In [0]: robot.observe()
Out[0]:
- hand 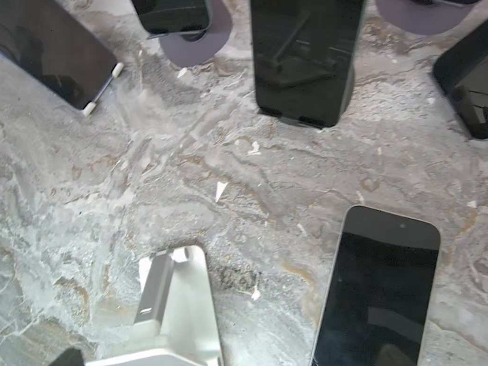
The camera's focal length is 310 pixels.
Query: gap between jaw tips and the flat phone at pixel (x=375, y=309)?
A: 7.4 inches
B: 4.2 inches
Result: A
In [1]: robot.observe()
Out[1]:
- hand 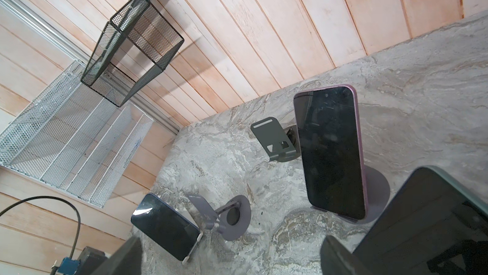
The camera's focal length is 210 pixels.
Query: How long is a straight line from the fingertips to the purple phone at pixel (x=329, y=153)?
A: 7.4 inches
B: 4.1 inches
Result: A
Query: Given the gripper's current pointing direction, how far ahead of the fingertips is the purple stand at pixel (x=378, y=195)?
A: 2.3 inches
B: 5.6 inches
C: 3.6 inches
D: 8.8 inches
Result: B
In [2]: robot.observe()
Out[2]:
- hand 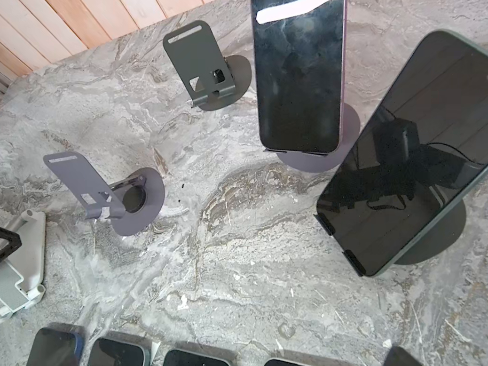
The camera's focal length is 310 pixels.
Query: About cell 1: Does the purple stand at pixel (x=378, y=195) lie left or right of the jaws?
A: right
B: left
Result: A
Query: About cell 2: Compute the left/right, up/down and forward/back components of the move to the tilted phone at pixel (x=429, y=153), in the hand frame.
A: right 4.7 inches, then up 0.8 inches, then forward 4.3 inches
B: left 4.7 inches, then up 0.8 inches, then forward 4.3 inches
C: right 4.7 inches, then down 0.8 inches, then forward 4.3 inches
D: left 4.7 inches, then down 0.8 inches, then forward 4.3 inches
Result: A
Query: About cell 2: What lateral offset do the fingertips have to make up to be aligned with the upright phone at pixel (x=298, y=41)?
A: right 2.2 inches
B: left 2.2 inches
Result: A
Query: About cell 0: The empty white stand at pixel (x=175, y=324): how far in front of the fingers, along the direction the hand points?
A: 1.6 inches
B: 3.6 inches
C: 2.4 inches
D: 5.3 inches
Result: D
